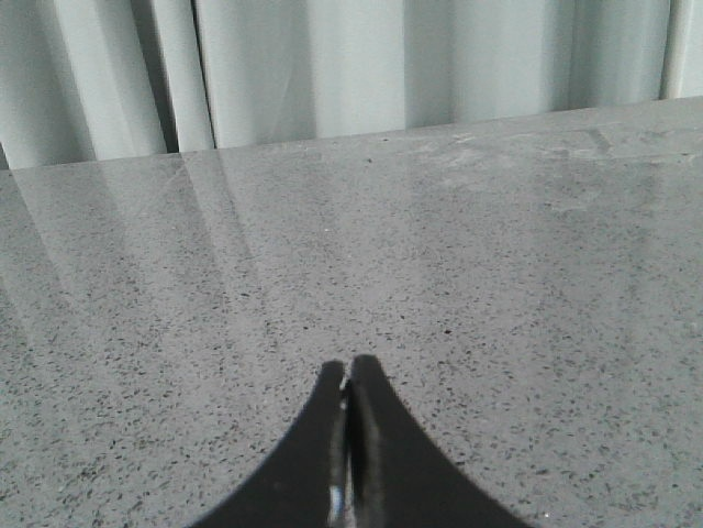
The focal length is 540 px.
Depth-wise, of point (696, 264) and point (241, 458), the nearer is point (241, 458).
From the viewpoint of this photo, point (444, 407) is 22.6 cm away.
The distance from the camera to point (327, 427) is 8.5 cm.
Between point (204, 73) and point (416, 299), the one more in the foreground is point (416, 299).
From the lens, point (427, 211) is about 41.4 cm away.
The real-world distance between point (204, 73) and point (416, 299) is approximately 44.3 cm.
